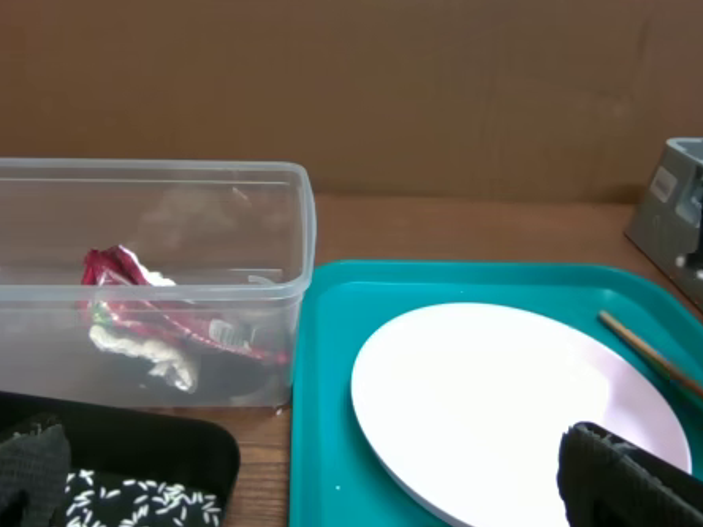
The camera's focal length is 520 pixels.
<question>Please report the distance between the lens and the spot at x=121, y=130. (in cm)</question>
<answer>~60 centimeters</answer>
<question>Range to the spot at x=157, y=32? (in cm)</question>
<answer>~54 centimeters</answer>
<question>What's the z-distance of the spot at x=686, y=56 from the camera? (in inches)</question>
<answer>~22 inches</answer>
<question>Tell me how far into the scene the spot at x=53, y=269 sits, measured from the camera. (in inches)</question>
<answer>~17 inches</answer>
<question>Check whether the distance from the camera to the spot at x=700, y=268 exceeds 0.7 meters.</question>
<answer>No</answer>
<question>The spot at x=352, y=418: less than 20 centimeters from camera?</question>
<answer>No</answer>
